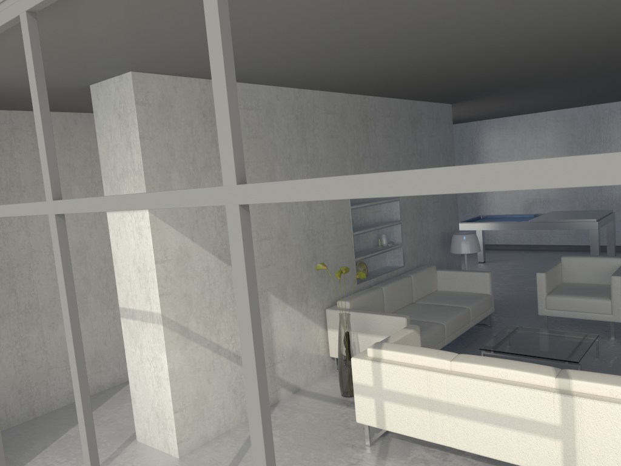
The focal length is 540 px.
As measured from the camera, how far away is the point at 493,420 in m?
2.89

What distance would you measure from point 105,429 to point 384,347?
7.49 ft

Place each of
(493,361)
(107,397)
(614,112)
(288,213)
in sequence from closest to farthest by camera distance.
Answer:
(493,361)
(288,213)
(107,397)
(614,112)

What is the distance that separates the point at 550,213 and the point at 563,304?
3284 mm

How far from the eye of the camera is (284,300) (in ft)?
14.3

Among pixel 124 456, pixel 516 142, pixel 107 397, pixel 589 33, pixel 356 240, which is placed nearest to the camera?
pixel 589 33

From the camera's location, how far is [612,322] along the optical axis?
5.03 meters

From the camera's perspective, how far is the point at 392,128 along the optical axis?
18.7ft

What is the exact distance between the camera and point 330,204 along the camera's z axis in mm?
4849

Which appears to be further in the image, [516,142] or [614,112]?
[516,142]

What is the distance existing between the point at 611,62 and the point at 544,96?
2278 millimetres

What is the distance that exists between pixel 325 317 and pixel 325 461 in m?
1.59

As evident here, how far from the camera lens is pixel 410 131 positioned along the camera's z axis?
237 inches

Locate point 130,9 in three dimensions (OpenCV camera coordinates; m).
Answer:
(-0.72, -0.90, 2.16)

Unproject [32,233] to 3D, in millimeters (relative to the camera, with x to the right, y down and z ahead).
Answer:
(-2284, 7, 4417)

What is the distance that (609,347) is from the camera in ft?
15.8

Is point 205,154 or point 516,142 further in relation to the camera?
point 516,142

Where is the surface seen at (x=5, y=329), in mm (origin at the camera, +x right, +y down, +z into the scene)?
(-2411, 760, 4255)

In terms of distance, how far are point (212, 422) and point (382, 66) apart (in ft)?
9.21

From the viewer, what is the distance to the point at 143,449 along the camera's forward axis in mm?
3715

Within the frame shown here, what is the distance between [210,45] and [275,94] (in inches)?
120

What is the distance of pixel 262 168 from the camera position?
164 inches

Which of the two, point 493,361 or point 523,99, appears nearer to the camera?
point 493,361
